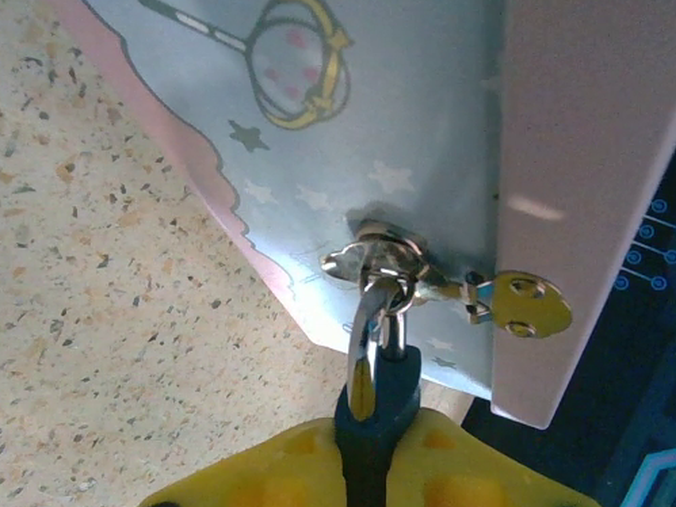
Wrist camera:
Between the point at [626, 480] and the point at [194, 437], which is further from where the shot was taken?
Between the point at [194, 437] and the point at [626, 480], the greater distance from the camera belongs to the point at [626, 480].
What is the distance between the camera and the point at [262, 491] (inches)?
Relative to the camera, the point at [262, 491] sits at a depth of 2.8 inches.
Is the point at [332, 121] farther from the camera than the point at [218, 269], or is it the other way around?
Of the point at [332, 121] and the point at [218, 269], the more remote from the camera is the point at [218, 269].
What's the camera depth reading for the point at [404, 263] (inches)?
The picture puts the point at [404, 263] at a depth of 3.3 inches.
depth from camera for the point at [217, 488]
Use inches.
Measured from the camera, the point at [217, 488] is 2.6 inches away.
